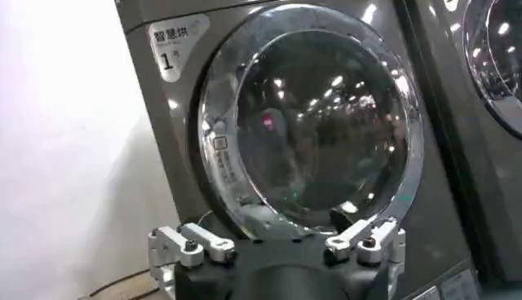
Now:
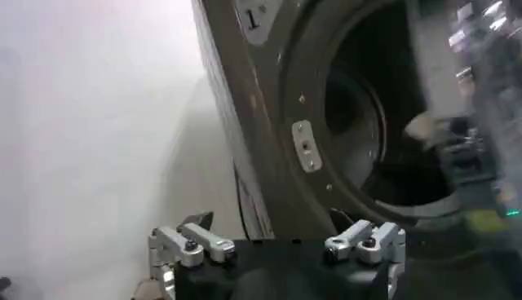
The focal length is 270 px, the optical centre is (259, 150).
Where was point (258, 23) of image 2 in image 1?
[172, 64]
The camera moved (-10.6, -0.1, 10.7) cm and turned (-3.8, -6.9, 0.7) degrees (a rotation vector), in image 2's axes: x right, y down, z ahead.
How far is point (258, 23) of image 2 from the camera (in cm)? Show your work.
Same point in image 1: (172, 64)
Lens distortion: small
With the camera's turn undone = (172, 64) rotated by (3.8, 6.9, -0.7) degrees = (204, 48)
Parallax in x = 204 - 258 = -54 px
Pixels from centre = 204 - 259 = -55 px
Depth = (focal length · move right - pixels from centre · move ahead) / parallax = (270 · (-10.6) - (-55) · 10.7) / (-54) = (-2862 - (-588.5)) / (-54) = -2273.5 / (-54) = 42.1 cm
